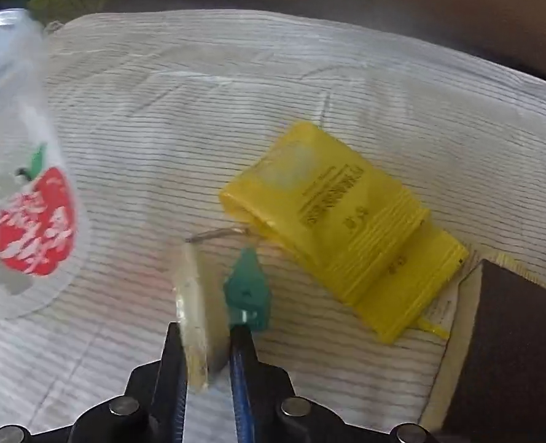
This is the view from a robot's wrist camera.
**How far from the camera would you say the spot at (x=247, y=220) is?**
6.7 inches

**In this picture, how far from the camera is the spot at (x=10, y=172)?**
4.1 inches

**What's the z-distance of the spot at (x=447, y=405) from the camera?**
4.2 inches

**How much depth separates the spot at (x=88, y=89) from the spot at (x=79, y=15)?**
25.9 inches

